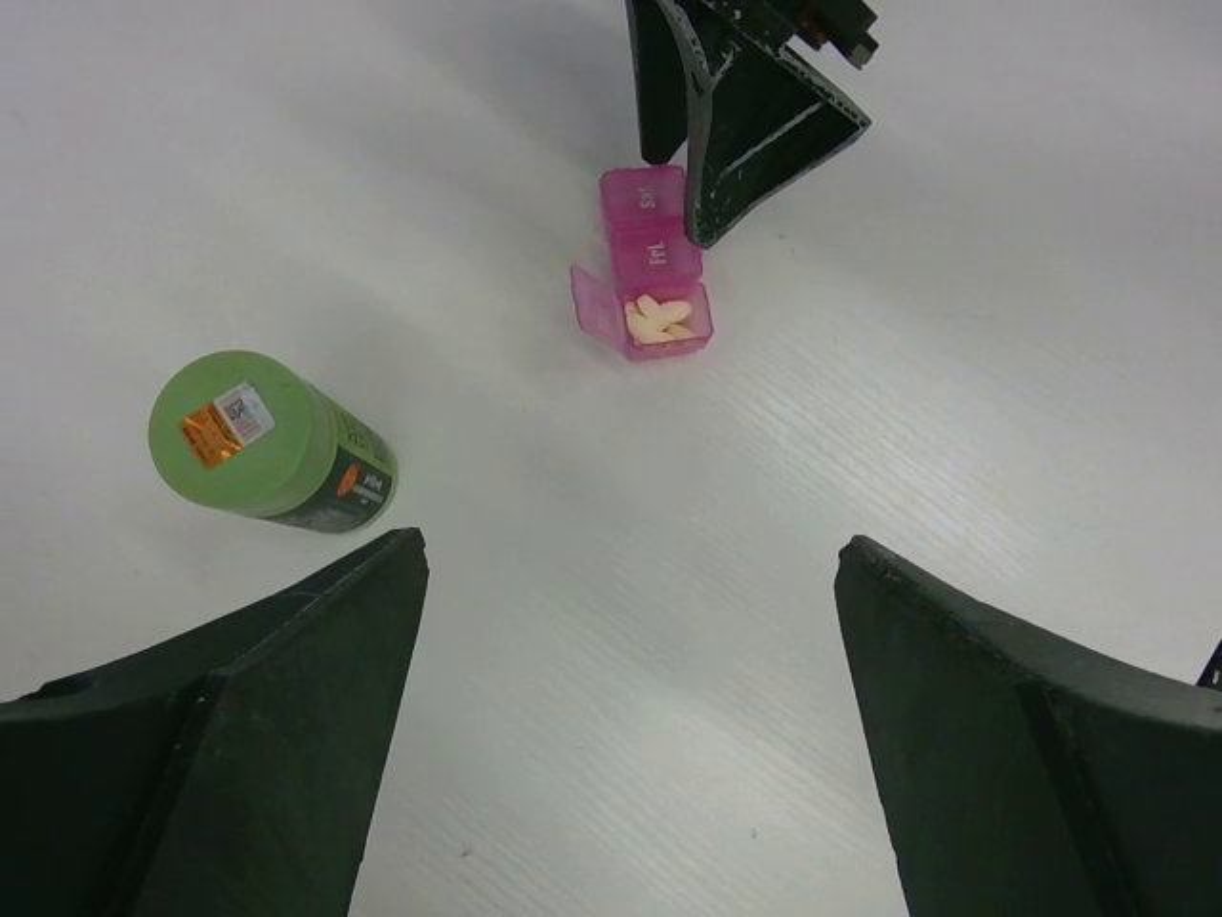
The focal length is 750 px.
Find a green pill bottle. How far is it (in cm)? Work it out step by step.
Pixel: (249, 440)
Opposite edges: (257, 516), (291, 371)
Size in pixels = √((291 - 257)² + (516 - 371)²) = 149 px
True size ≈ 4.6 cm
Depth = focal length × true size / size in pixels = 750 × 4.6 / 149 = 23.2 cm
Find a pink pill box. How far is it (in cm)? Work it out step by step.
Pixel: (655, 262)
Opposite edges: (621, 171), (650, 358)
Size in pixels = √((650 - 621)² + (358 - 171)²) = 189 px
True size ≈ 8.5 cm
Depth = focal length × true size / size in pixels = 750 × 8.5 / 189 = 33.7 cm
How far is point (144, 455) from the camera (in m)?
0.326
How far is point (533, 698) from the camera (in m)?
0.315
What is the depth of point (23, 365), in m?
0.331
